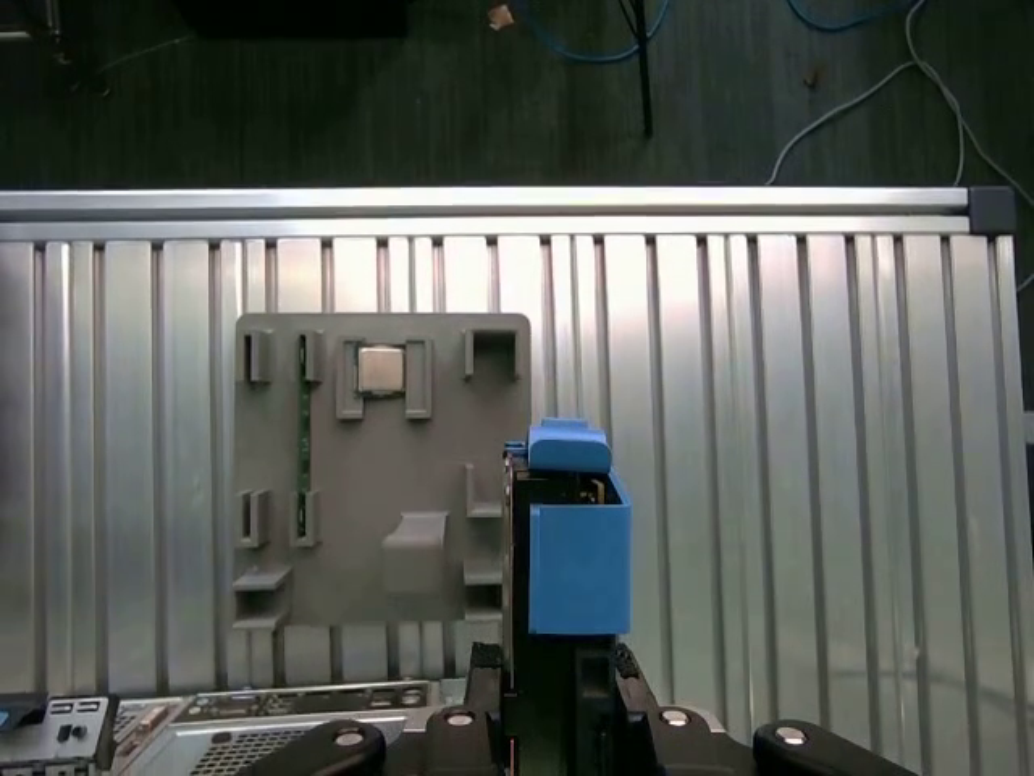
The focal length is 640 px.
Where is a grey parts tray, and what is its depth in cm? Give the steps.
Location: (375, 421)
Edges: (380, 314), (380, 619)
Size in the image = 619 - 314 = 305 px
Real size ~ 21.3 cm
Distance = focal length * real size / size in the image = 640 * 21.3 / 305 = 44.7 cm
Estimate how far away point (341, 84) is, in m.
1.249
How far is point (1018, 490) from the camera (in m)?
0.489
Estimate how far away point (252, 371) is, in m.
0.420
